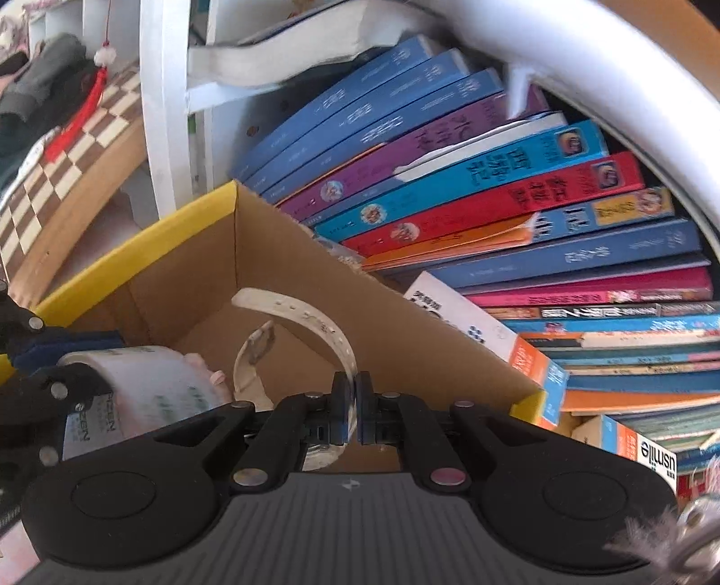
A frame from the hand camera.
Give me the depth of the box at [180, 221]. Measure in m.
0.185 m.
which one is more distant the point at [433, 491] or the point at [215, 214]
The point at [215, 214].
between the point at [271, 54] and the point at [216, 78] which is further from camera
The point at [216, 78].
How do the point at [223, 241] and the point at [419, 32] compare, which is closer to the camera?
The point at [419, 32].
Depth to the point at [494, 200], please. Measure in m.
0.190 m.
